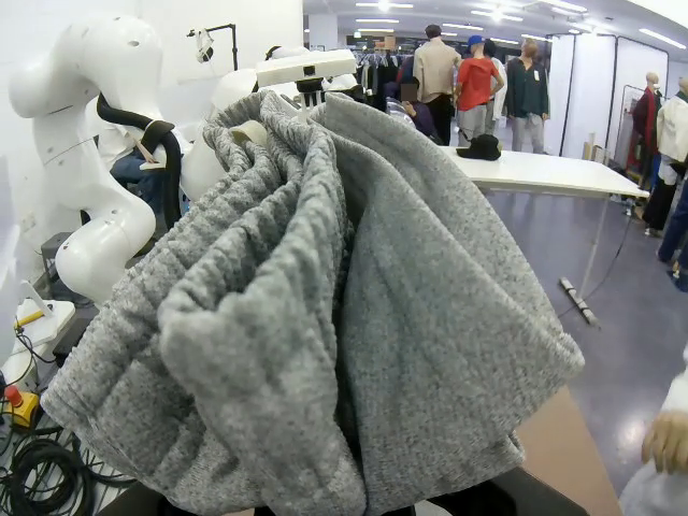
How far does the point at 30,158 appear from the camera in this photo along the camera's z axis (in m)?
2.215

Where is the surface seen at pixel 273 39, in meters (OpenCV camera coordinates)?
(-0.736, -2.380, 3.497)

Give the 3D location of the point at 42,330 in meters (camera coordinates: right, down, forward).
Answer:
(-0.788, 0.159, 0.790)

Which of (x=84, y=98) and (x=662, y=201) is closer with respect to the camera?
(x=84, y=98)

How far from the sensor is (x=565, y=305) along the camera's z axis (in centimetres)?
218.9

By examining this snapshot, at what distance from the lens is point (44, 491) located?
0.489 metres

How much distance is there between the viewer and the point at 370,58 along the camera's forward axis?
3.745 meters

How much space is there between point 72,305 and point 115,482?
1.869ft

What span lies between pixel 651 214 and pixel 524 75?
1996mm

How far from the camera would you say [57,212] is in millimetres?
2563

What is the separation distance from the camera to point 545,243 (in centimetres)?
292.9

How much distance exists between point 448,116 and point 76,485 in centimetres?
417.7

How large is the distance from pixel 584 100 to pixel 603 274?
3496 millimetres

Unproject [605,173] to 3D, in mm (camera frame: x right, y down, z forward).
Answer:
(1490, -549, 1831)

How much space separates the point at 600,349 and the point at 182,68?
10.705 ft

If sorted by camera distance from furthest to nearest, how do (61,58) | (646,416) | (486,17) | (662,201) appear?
(486,17)
(662,201)
(646,416)
(61,58)

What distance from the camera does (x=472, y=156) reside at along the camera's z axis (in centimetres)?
189.8

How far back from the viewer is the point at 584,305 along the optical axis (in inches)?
83.21

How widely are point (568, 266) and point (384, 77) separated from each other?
260.5 centimetres

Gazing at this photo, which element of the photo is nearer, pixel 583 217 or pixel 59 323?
pixel 59 323

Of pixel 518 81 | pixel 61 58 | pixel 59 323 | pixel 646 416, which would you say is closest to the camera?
pixel 61 58

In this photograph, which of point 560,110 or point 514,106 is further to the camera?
point 560,110

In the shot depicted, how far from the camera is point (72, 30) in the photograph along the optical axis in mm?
409
